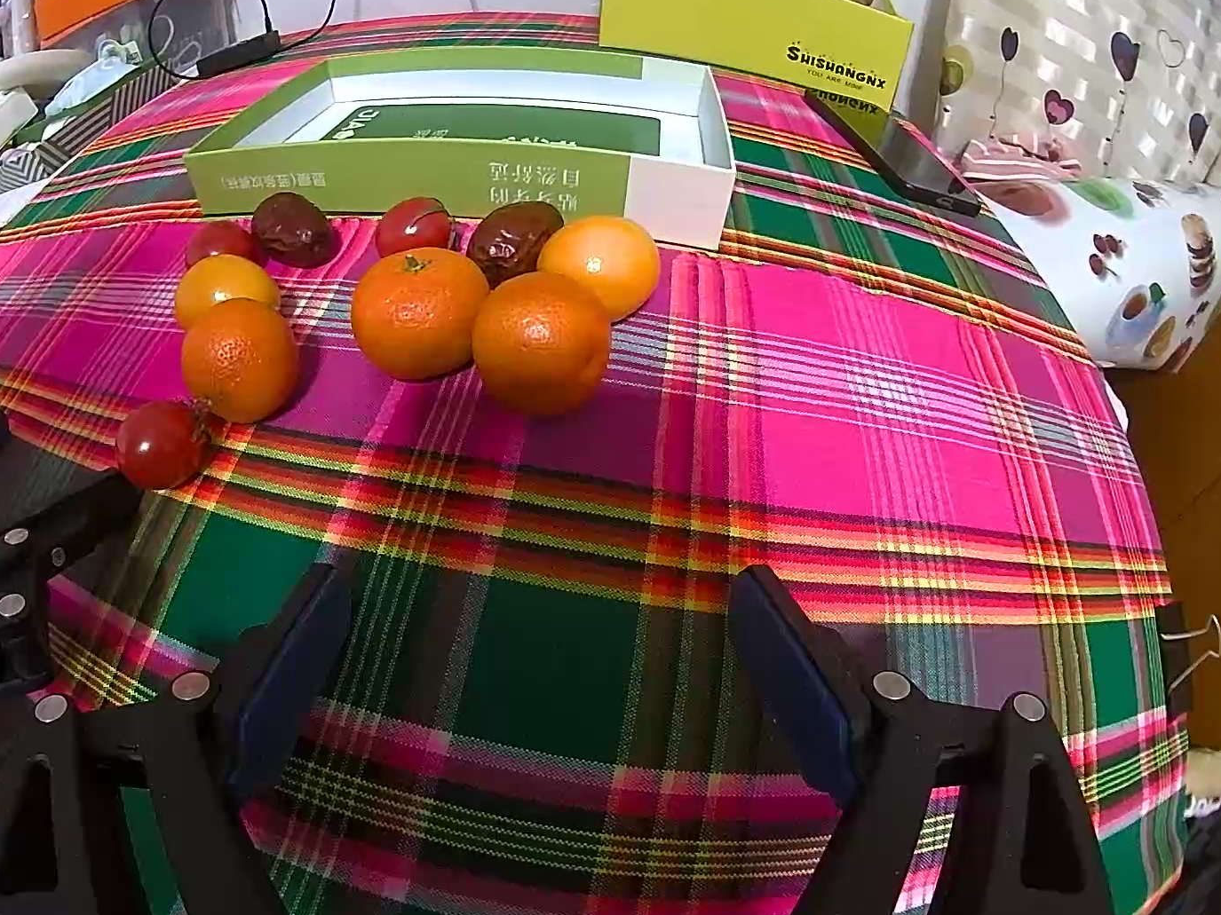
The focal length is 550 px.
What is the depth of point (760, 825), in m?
0.085
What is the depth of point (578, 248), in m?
0.153
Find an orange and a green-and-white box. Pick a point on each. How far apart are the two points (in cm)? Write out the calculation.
Orange: at (539, 335), depth ≈ 12.6 cm
Green-and-white box: at (471, 126), depth ≈ 26.6 cm
Offset across the image ≈ 14.8 cm
Depth offset = 26.6 - 12.6 = 14.0 cm
Total distance = sqrt(offset across the image^2 + depth offset^2) = sqrt(14.8^2 + 14.0^2) = 20.4 cm
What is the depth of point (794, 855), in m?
0.080
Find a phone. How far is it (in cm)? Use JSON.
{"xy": [904, 162], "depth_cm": 25.7}
